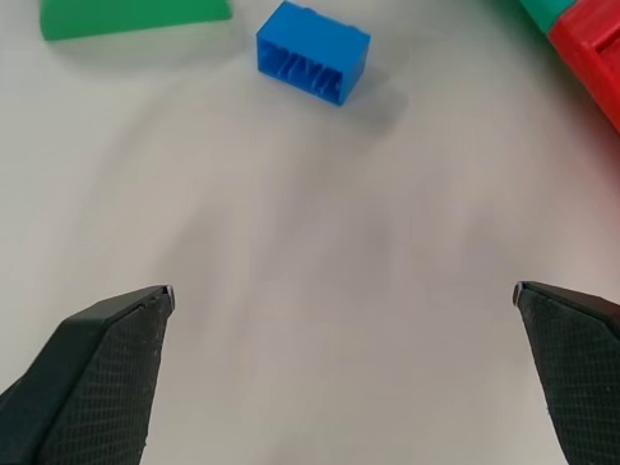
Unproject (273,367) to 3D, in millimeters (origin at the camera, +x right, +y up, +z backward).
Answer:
(-10, -37, -137)

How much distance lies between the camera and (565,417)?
82 millimetres

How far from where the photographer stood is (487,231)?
15.9 cm

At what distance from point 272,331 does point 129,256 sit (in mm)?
49

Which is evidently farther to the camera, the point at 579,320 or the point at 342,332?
the point at 342,332

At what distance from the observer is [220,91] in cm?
18.0

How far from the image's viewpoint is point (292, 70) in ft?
0.58

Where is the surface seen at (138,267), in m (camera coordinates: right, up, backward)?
(-0.051, -0.011, -0.150)

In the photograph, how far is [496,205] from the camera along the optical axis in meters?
0.16

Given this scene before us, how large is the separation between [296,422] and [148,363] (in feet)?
0.18

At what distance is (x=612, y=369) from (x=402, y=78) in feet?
0.46

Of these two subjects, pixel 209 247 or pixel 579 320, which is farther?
pixel 209 247

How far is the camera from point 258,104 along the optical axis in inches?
7.05

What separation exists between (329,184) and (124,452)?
109mm

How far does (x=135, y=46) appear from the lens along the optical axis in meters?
0.18

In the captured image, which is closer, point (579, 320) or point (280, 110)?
point (579, 320)

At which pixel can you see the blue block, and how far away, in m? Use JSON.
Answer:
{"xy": [313, 53], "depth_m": 0.169}

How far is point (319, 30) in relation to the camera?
173mm
